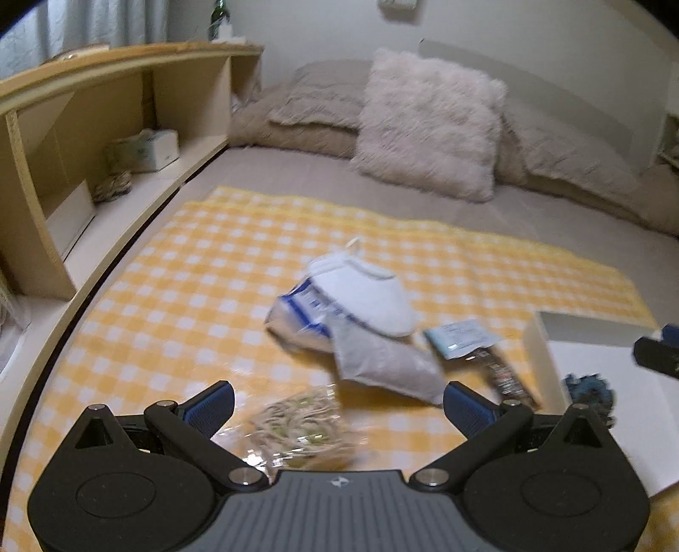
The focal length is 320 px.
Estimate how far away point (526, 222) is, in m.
0.64
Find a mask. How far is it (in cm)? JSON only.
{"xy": [365, 293], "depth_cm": 33.4}
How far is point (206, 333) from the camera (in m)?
0.32
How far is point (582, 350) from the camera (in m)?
0.37
